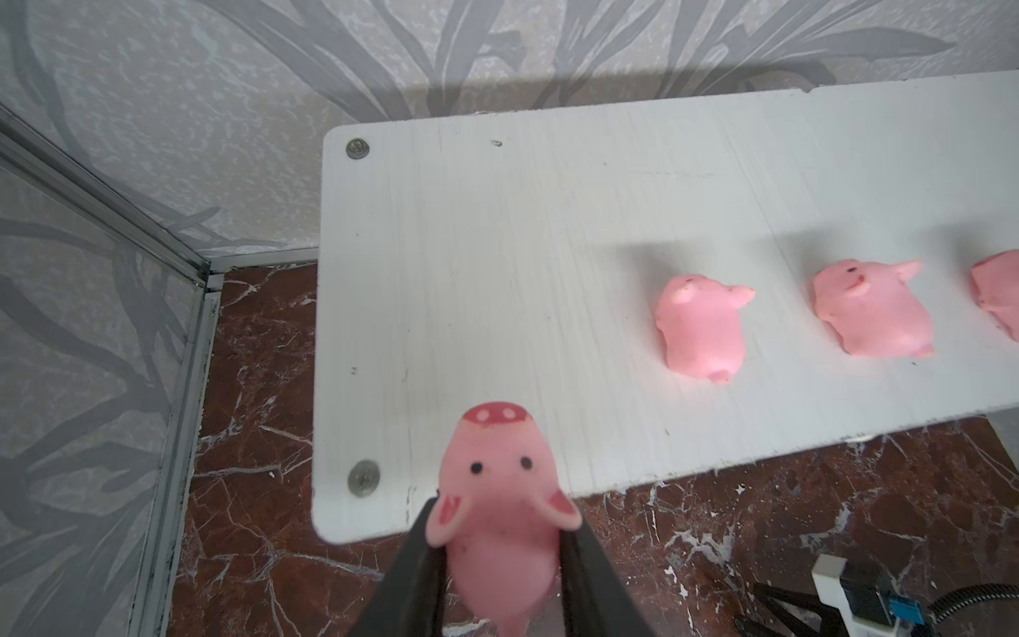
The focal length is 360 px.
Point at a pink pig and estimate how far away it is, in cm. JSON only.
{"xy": [504, 509], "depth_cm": 7.9}
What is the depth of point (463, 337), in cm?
16.5
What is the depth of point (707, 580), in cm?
43.5
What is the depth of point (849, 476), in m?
0.487
